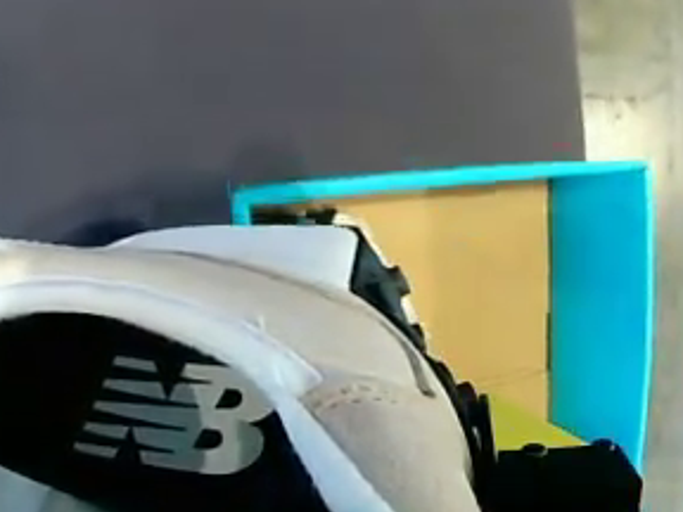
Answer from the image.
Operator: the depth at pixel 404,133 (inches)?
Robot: Around 17.1 inches
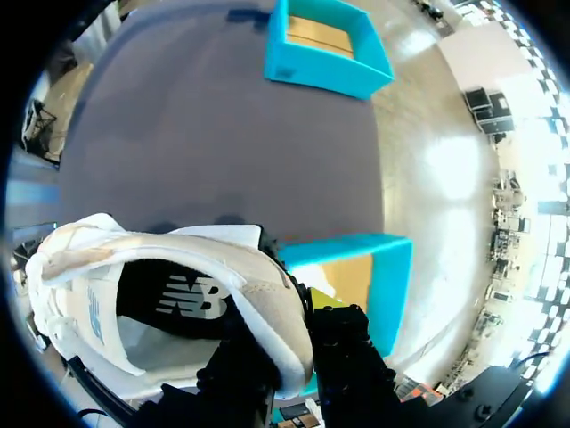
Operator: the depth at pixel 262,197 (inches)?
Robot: Around 15.3 inches
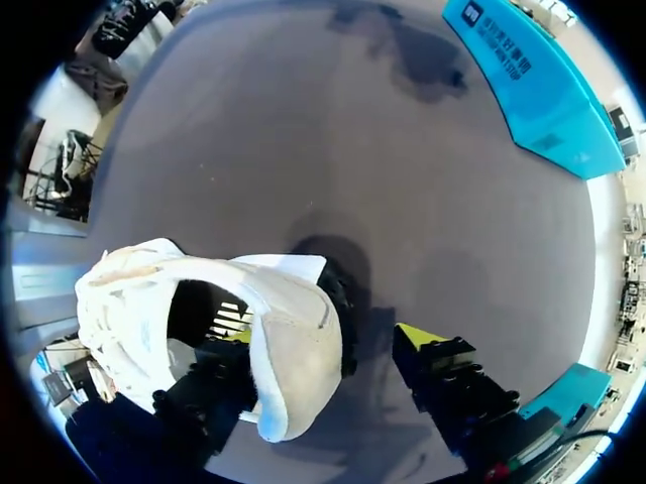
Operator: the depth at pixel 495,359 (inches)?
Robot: Around 6.7 inches
